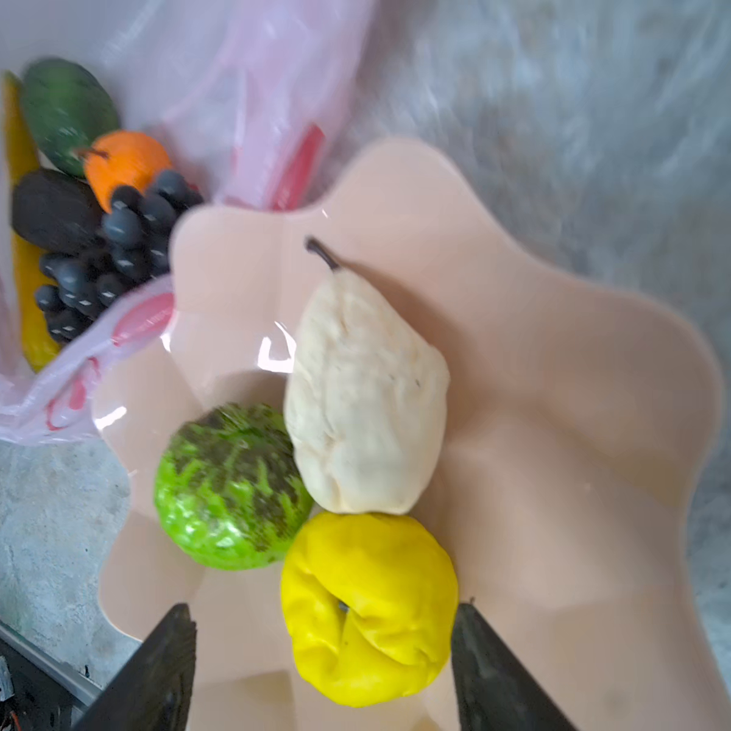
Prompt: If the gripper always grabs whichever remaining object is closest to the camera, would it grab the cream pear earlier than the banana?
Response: yes

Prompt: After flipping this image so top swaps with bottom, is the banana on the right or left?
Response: left

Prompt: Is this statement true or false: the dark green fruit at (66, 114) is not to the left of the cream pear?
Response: false

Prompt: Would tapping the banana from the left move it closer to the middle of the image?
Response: yes

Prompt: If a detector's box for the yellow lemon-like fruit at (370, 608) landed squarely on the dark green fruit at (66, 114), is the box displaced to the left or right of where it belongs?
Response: left

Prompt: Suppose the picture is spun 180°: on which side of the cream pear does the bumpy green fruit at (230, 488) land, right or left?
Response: right

